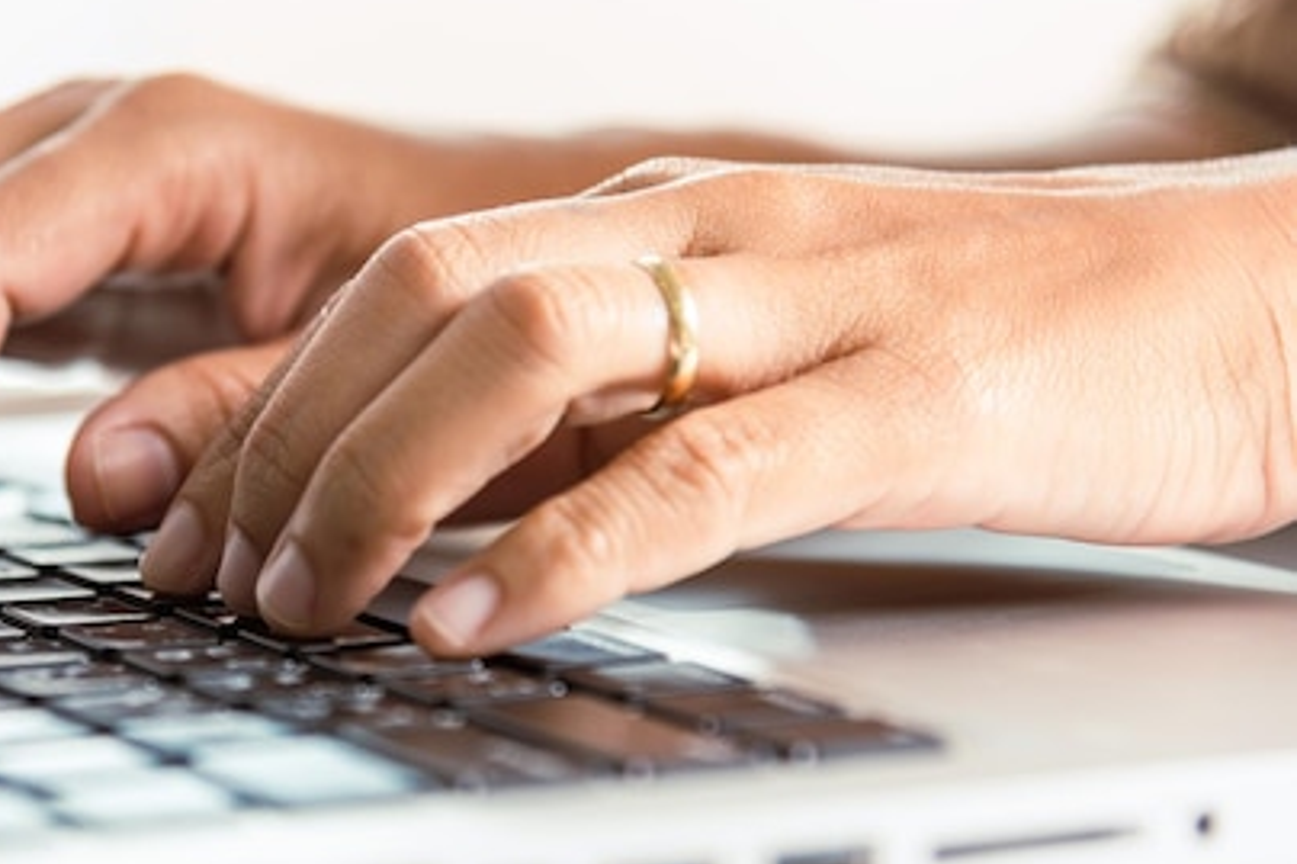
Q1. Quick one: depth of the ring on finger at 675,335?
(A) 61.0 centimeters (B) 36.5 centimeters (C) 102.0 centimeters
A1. (A) 61.0 centimeters

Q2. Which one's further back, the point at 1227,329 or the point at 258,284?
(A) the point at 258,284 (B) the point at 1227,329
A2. (A) the point at 258,284

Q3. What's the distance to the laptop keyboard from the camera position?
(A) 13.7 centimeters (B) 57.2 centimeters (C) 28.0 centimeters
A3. (B) 57.2 centimeters

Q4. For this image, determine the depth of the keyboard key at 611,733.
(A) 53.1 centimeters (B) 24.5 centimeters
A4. (A) 53.1 centimeters

